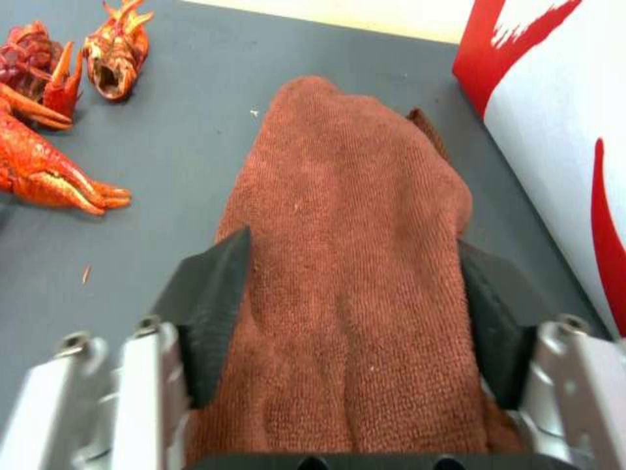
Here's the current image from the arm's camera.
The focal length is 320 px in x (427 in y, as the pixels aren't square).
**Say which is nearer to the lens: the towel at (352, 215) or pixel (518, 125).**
Going with the towel at (352, 215).

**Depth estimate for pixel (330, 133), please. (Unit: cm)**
Depth: 16.7 cm.

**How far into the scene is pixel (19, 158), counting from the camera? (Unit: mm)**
Roughly 140 mm from the viewpoint.

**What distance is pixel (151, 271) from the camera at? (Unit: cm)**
The camera is 14.5 cm from pixel (151, 271).

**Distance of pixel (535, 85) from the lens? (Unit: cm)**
16.8 cm.

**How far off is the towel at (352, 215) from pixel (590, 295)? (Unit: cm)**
Around 11.9 cm, point to point.

